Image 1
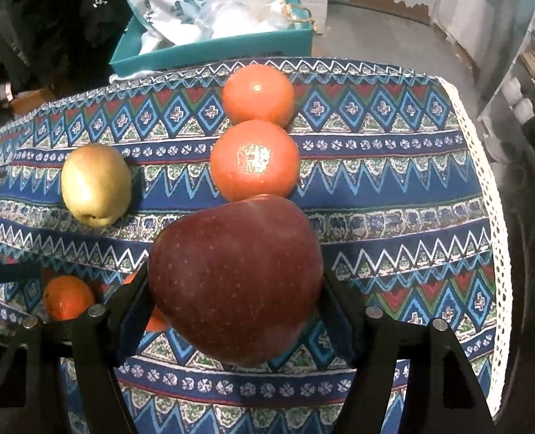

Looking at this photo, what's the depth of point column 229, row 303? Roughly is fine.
3 inches or so.
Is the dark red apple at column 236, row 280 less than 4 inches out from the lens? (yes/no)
Yes.
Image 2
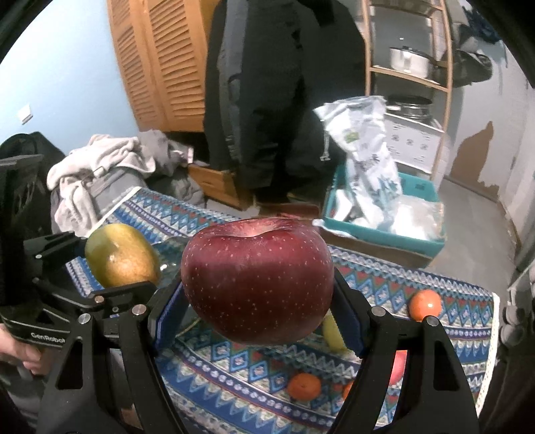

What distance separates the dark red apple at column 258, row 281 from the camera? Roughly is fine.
About 3 inches from the camera.
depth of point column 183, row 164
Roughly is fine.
It's 41 inches away.
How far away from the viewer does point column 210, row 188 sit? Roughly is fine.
Point column 210, row 188 sits about 42 inches away.
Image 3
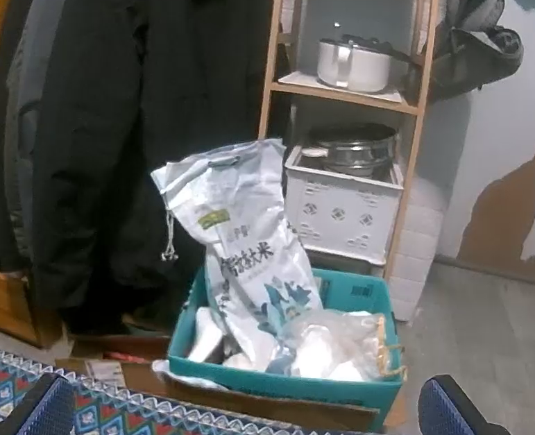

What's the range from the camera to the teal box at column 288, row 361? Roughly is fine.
The depth is 25 inches.
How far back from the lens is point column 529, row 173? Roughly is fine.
It's roughly 56 inches from the lens.
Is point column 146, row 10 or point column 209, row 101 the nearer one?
That would be point column 146, row 10.
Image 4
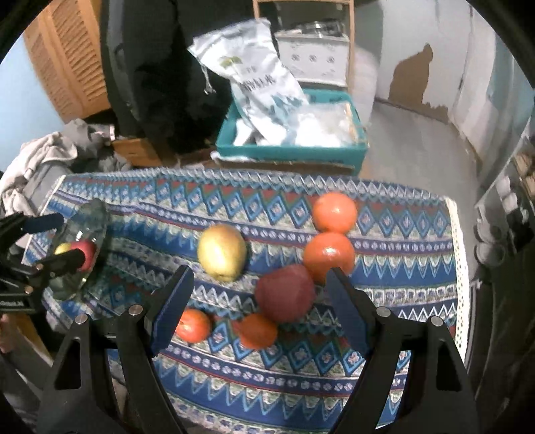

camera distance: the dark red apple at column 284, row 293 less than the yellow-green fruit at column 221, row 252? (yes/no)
Yes.
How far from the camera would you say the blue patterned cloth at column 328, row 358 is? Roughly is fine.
Roughly 8 inches.
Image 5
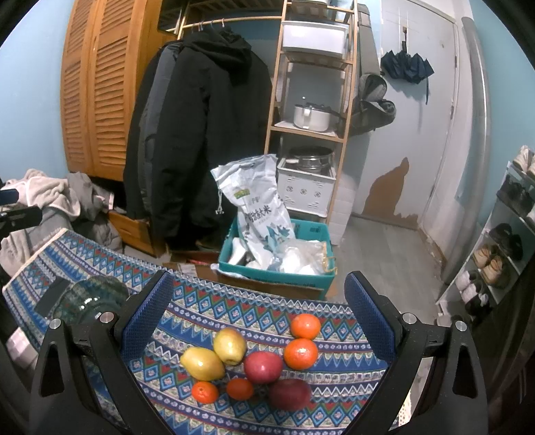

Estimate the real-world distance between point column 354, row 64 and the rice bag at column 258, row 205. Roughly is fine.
I'd say 25 inches.
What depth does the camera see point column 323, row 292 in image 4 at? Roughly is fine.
Point column 323, row 292 in image 4 sits about 10 inches away.
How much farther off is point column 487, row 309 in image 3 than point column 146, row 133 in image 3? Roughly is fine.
Estimated 29 inches.
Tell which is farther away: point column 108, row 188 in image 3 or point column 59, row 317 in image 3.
Looks like point column 59, row 317 in image 3.
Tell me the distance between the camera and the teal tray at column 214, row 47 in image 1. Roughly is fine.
Close to 12 inches.
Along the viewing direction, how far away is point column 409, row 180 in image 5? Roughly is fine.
Estimated at 55 inches.
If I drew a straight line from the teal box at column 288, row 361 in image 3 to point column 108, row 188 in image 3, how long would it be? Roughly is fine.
approx 16 inches
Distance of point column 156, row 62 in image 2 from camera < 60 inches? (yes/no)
Yes.
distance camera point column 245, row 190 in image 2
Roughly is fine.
Roughly 40 inches.
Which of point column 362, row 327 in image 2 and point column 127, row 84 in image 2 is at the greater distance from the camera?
Point column 127, row 84 in image 2 lies farther out.
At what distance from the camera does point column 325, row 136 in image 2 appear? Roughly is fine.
Somewhere near 18 inches.
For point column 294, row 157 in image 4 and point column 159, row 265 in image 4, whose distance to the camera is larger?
Probably point column 294, row 157 in image 4.
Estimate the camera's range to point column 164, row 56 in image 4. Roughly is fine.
Around 15 inches.
